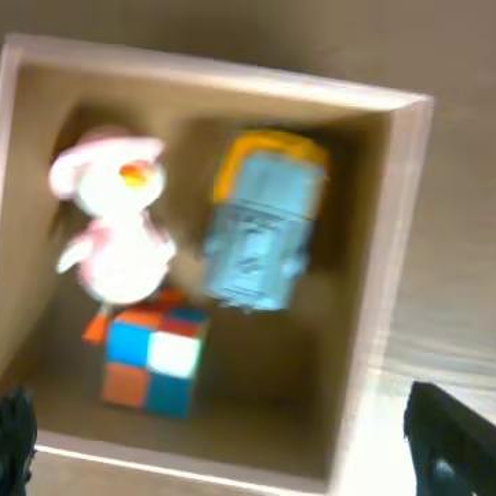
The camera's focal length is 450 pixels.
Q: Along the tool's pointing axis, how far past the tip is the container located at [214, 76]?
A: ~14.2 cm.
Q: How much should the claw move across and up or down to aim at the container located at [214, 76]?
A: 0.1 cm right and 5.7 cm up.
